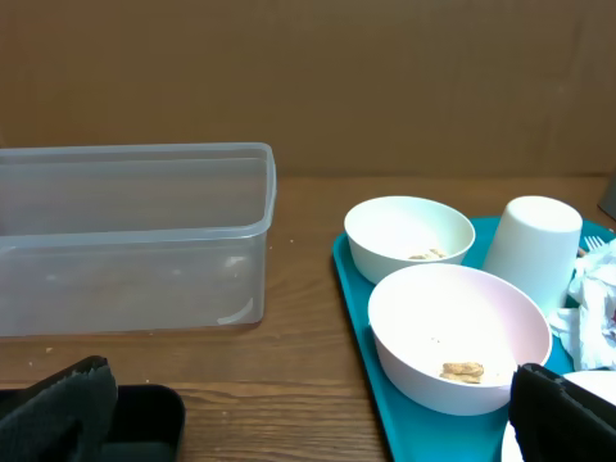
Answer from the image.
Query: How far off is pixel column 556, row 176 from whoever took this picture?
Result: 62.3 cm
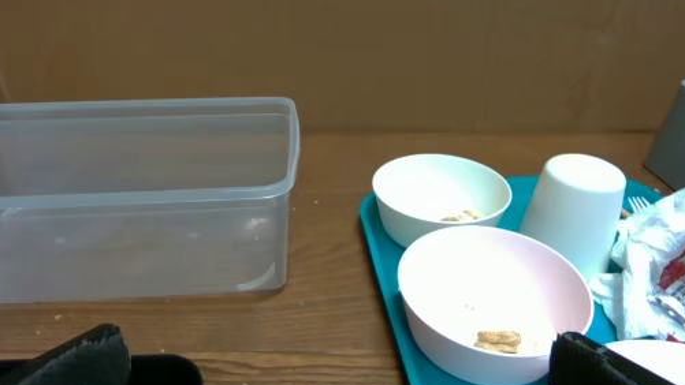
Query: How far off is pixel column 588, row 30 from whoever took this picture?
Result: 56.0 cm
